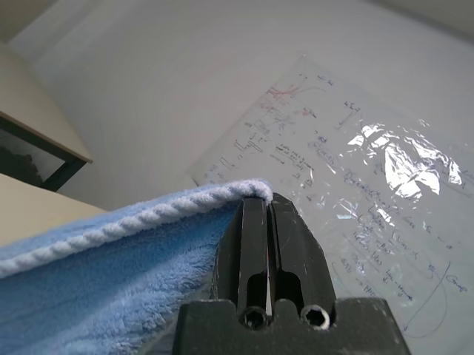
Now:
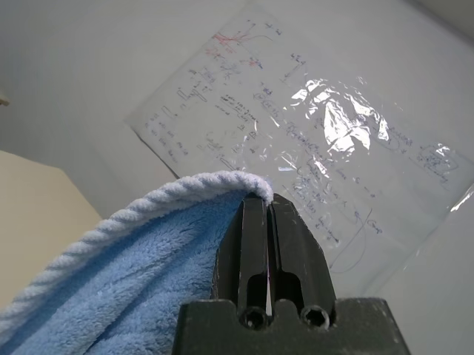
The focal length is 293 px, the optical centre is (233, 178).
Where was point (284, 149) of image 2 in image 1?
[342, 197]
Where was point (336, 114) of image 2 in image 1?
[397, 158]
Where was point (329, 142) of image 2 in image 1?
[392, 188]
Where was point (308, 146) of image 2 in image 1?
[368, 192]
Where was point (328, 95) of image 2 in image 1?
[387, 139]
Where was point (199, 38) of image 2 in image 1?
[254, 94]
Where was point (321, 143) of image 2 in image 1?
[382, 189]
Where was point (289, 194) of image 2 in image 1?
[351, 243]
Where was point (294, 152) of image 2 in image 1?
[353, 199]
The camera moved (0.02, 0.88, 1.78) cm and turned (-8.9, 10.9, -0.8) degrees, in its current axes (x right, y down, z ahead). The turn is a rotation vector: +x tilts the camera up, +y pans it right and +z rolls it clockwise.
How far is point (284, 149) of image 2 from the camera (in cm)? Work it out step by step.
Match in image 1: (342, 197)
Lens distortion: small
Corrected for the turn = (342, 197) rotated by (8.9, -10.9, 0.8) degrees = (282, 153)
Parallax in y = 153 - 149 = 4 px, too small to triangulate
Depth by eye: about 101.4 cm
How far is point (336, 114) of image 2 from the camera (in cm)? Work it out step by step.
Match in image 1: (397, 158)
Lens distortion: small
Corrected for the turn = (397, 158) rotated by (8.9, -10.9, 0.8) degrees = (333, 117)
Parallax in x = 333 - 336 = -3 px, too small to triangulate
Depth by eye: about 102.1 cm
